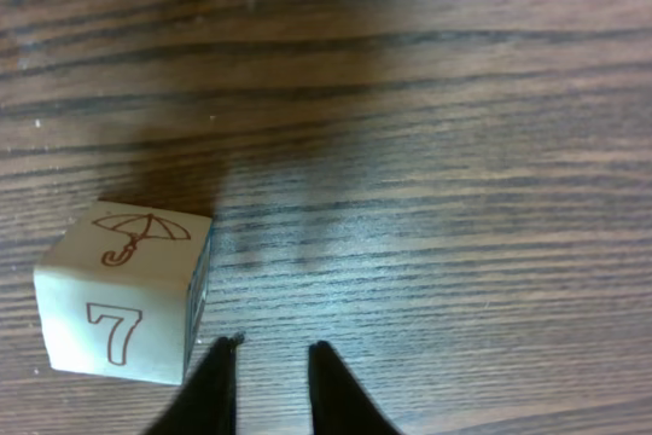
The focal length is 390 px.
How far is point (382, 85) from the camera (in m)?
0.09
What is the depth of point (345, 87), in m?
0.09
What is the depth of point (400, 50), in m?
0.08
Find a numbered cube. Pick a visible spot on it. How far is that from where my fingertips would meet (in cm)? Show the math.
Where the fingertips would meet: at (283, 359), depth ≈ 9.5 cm
Numbered cube: at (122, 272), depth ≈ 7.9 cm
Forward = object depth − fingertip depth = 7.9 − 9.5 = -1.6 cm
Right of the fingertips ≈ -3.3 cm
Down from the fingertips ≈ -2.3 cm
Straight-line distance = √(forward² + right² + down²) = √((-1.6)² + (-3.3)² + (-2.3)²) = 4.3 cm
